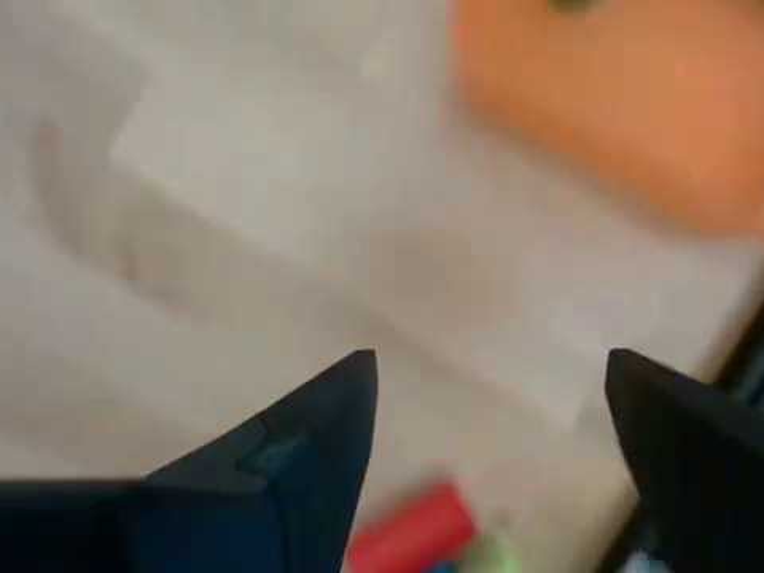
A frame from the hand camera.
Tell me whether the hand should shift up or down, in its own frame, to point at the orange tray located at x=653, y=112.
Go up.
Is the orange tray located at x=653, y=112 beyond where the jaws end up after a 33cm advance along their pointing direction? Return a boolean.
False
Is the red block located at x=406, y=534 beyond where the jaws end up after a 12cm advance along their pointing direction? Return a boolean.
False
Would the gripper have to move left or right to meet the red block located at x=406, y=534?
Left for the red block located at x=406, y=534.
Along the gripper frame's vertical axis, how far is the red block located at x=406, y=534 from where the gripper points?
It's 13.3cm down in the gripper's frame.
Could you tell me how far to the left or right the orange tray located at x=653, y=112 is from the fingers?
Maybe 8.7cm right.
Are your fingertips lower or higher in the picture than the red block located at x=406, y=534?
In the picture, the fingertips appear higher than the red block located at x=406, y=534.
